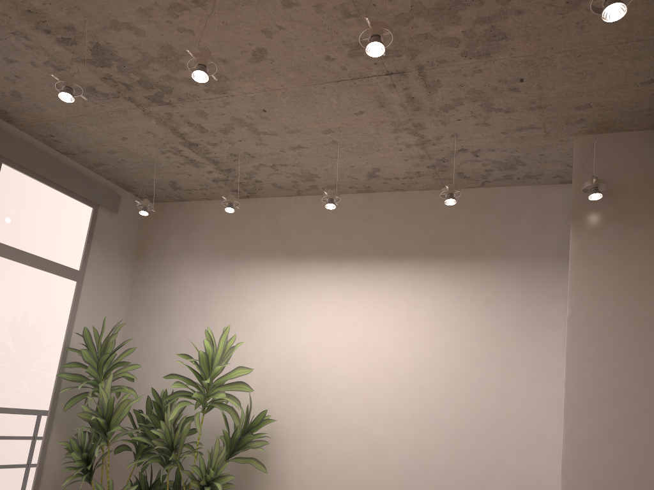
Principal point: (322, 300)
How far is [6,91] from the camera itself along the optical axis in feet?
12.6

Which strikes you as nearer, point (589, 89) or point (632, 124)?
point (589, 89)

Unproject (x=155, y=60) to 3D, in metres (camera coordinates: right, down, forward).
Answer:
(-0.96, -1.38, 3.25)

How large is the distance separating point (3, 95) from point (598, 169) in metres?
3.94

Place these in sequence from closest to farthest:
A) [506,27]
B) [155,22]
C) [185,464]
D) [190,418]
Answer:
[506,27] → [155,22] → [190,418] → [185,464]

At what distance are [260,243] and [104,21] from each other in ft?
7.86

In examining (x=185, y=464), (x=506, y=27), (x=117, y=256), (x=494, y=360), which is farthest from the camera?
(x=117, y=256)

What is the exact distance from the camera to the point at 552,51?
276 centimetres

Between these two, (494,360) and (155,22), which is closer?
(155,22)

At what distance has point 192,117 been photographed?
385 cm

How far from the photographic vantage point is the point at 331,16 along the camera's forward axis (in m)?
2.71

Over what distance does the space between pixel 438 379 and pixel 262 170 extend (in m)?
2.16

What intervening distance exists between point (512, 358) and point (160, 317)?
10.4ft

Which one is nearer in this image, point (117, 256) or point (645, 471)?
point (645, 471)

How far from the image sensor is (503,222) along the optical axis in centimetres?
425

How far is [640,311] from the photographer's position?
10.2ft

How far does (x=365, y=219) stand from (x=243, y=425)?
6.37 feet

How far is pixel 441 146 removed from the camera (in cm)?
382

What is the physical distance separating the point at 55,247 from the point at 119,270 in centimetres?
76

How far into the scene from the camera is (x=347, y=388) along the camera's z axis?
444 cm

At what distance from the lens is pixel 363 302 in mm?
4550

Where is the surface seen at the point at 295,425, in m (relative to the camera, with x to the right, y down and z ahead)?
(-0.22, 1.01, 4.54)

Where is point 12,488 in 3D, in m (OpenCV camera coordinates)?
(-2.45, 1.49, 4.44)
